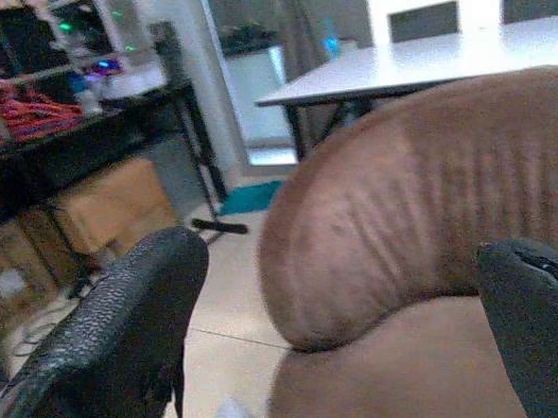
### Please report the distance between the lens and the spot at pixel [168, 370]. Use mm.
Roughly 78 mm.

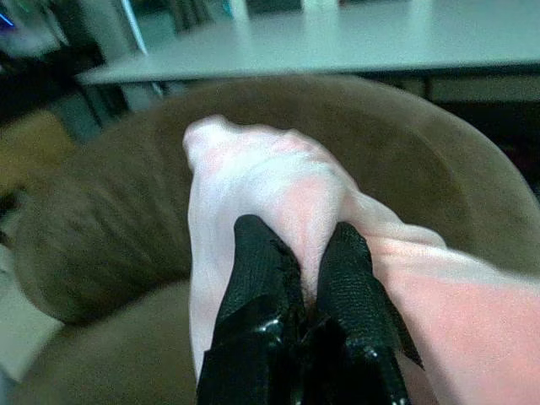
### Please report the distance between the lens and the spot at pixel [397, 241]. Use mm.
Roughly 111 mm.

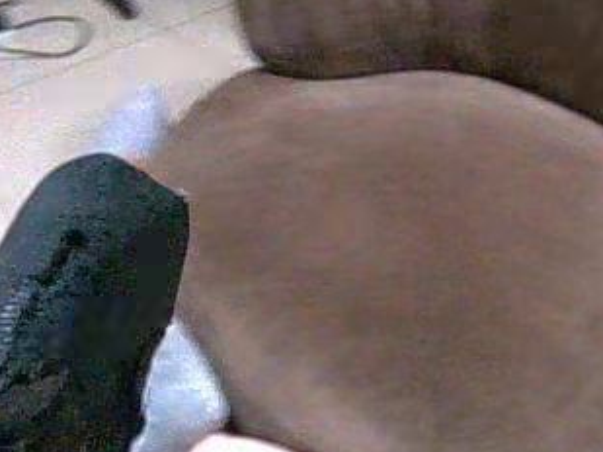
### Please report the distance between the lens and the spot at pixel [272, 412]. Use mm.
Roughly 669 mm.

